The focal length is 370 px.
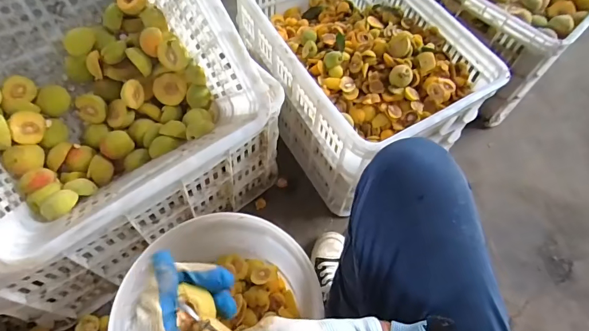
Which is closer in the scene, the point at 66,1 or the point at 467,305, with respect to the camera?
the point at 467,305

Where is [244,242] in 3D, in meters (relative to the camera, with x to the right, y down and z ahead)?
(-0.082, 0.128, 0.640)

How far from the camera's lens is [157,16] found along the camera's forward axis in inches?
24.33

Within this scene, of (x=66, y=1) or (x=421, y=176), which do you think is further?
(x=66, y=1)

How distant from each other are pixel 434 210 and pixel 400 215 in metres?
0.032

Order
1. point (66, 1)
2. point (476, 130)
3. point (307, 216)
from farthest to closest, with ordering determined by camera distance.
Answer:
1. point (476, 130)
2. point (307, 216)
3. point (66, 1)

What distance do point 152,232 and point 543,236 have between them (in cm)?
82.0

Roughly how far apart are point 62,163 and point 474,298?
0.620 meters

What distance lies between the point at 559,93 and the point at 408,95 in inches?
25.86

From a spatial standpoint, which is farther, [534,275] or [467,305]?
[534,275]

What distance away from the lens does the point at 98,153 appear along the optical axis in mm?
631

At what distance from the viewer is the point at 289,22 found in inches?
34.82

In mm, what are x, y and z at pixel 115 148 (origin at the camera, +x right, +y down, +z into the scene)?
(-296, -30, 627)

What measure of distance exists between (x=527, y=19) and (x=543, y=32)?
0.047 metres

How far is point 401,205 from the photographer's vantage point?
1.179 feet

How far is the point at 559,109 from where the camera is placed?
1013 mm

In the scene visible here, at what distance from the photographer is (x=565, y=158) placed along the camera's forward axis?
97.3cm

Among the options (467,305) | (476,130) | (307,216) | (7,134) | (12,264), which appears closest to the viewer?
(467,305)

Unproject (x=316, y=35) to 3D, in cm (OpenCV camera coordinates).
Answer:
(5.1, -29.7, 82.7)

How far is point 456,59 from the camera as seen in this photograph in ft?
2.436

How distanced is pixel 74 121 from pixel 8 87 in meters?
0.100

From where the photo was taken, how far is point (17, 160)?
1.896 ft

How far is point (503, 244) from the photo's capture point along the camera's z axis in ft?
2.630
